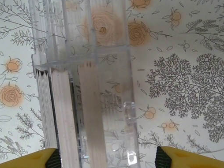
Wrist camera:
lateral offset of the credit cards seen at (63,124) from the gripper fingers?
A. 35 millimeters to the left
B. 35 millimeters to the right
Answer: A. 35 millimeters to the left
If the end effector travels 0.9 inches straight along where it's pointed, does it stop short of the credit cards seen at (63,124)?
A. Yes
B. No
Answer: A. Yes
